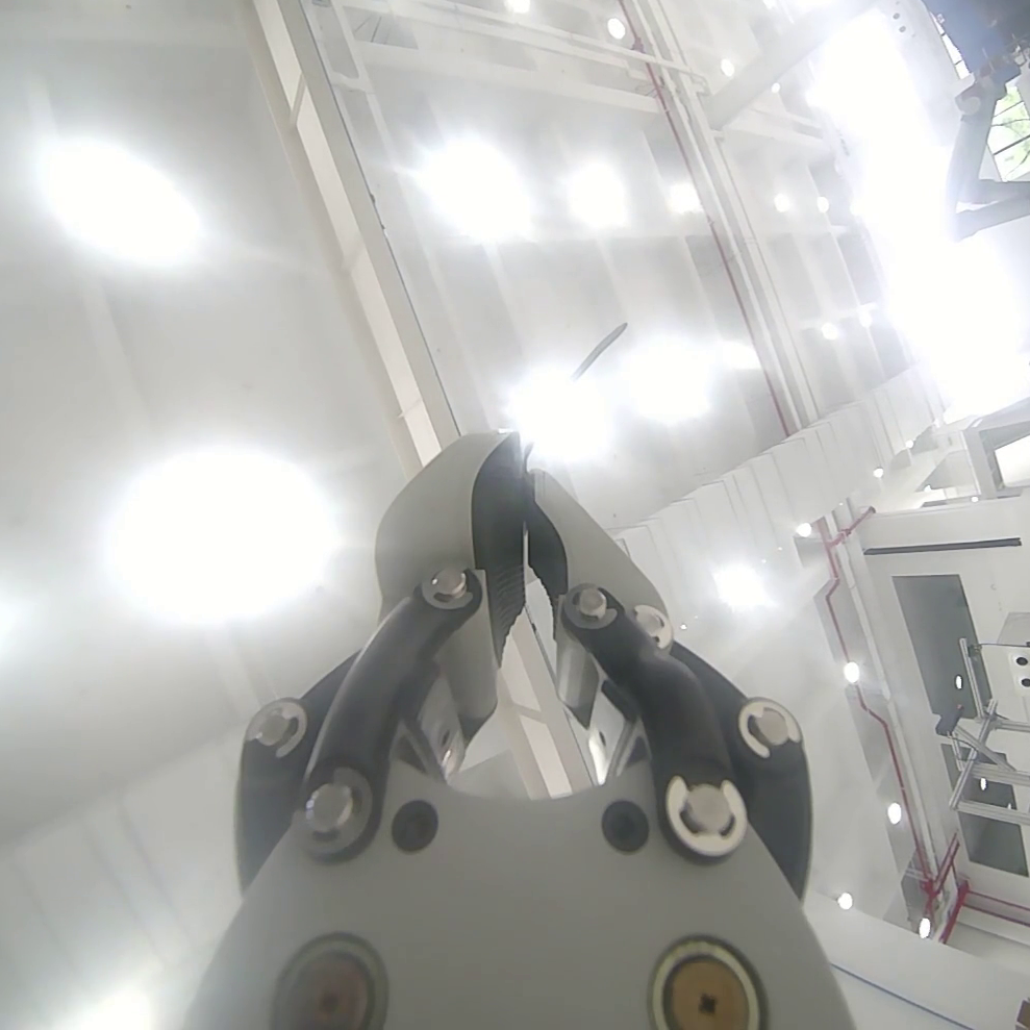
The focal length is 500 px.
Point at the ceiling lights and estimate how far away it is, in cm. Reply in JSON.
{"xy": [115, 199], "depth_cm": 423.4}
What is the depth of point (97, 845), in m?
3.828
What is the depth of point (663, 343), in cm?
637.9
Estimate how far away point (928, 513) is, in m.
6.286
